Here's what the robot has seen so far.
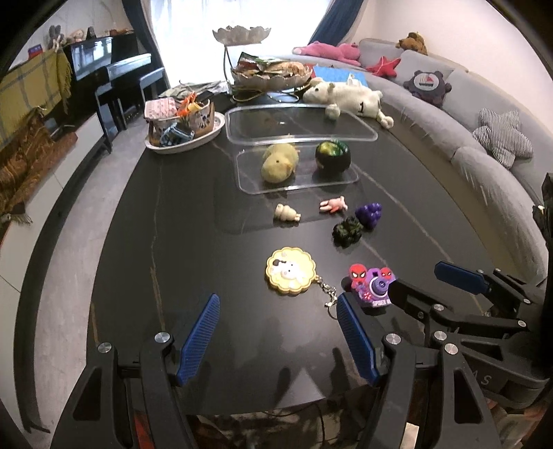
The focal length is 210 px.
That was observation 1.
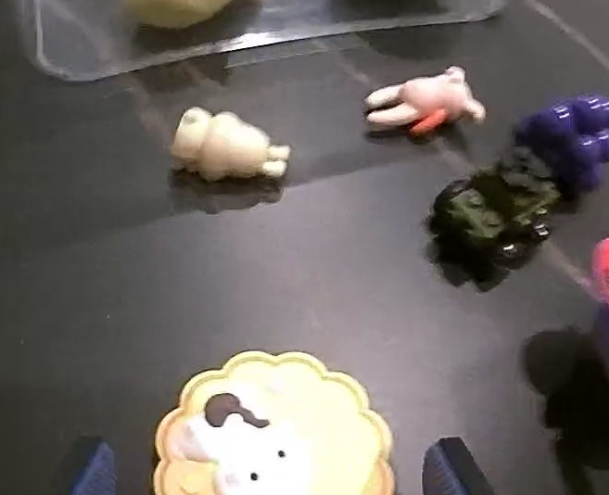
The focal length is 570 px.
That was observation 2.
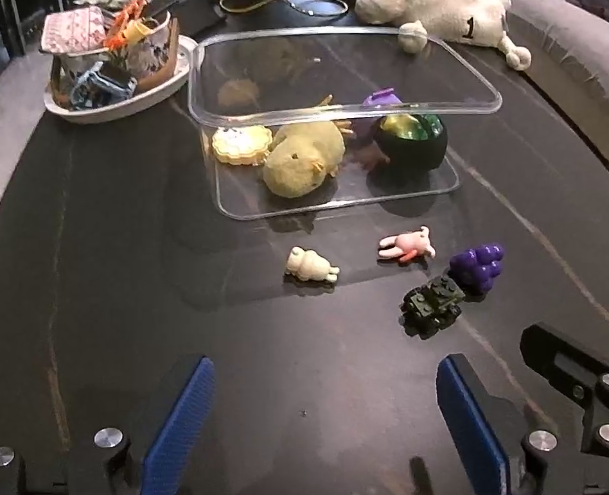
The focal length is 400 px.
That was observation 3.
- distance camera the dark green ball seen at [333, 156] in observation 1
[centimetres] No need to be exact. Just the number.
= 32
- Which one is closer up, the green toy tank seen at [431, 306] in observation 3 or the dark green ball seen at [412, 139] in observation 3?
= green toy tank
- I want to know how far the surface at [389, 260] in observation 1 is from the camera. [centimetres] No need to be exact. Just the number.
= 26
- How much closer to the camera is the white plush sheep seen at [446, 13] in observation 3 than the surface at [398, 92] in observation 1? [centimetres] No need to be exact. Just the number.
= 42
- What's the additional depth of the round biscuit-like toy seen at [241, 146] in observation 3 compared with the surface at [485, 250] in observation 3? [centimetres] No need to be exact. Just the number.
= 9
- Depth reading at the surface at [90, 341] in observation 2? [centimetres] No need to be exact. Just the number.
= 15
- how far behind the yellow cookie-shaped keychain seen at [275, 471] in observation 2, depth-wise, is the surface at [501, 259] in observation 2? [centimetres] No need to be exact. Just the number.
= 4
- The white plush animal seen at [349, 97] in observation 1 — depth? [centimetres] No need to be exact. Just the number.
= 53
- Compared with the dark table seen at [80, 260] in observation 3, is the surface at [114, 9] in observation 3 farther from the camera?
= yes
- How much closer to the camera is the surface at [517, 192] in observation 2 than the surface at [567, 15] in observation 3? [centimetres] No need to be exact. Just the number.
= 70
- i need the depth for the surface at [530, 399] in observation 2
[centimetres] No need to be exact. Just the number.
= 15
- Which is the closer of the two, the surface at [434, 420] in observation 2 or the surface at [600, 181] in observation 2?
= surface at [434, 420] in observation 2
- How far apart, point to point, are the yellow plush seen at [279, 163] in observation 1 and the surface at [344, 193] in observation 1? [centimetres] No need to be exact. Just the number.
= 12
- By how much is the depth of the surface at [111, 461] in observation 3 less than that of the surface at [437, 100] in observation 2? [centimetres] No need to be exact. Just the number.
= 13
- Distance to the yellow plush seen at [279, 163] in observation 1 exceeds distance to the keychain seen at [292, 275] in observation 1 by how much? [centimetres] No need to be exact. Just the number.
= 7
